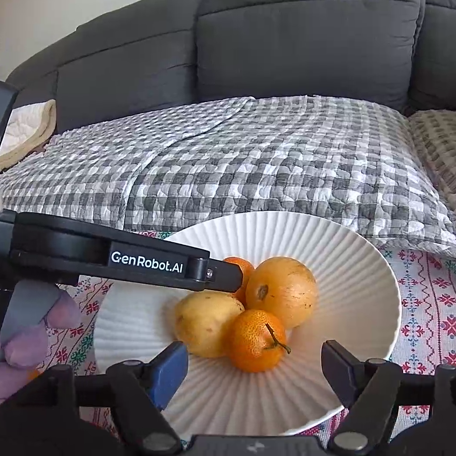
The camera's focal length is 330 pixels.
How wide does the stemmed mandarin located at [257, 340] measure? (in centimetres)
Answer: 3.8 centimetres
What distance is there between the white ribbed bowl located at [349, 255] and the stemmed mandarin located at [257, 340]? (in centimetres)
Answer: 10.4 centimetres
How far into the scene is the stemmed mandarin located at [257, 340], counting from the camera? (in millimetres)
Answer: 187 millimetres
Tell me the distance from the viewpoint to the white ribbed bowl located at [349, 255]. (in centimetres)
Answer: 24.3 centimetres
